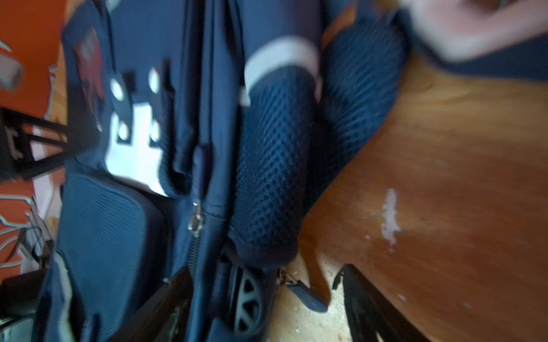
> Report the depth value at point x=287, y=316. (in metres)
0.132
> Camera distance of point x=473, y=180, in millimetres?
90
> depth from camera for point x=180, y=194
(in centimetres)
13.6
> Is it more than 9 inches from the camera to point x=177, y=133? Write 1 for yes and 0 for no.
0
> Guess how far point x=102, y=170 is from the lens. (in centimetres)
19.4
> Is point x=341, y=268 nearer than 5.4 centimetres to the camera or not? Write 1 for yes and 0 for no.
0
